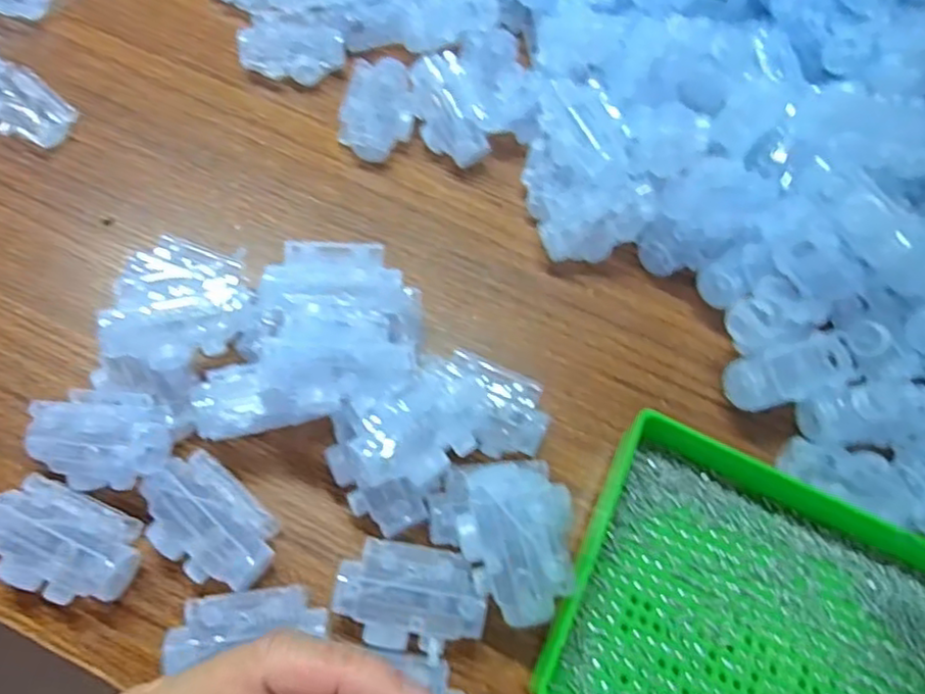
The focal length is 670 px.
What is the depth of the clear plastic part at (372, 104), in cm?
45.0
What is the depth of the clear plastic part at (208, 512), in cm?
32.3
